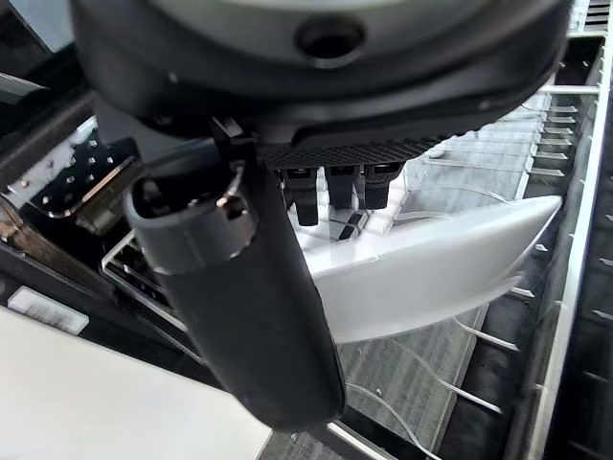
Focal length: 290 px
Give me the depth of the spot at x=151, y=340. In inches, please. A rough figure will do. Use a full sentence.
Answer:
From the viewpoint of this photo, the spot at x=151, y=340 is 11 inches away.
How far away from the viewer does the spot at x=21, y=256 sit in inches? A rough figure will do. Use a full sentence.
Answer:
The camera sees the spot at x=21, y=256 at a depth of 8 inches.
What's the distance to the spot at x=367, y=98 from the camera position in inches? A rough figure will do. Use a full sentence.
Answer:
In this image, the depth of the spot at x=367, y=98 is roughly 2 inches.
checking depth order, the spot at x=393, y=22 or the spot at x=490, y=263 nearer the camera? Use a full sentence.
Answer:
Between the spot at x=393, y=22 and the spot at x=490, y=263, the lens is nearest to the spot at x=393, y=22.
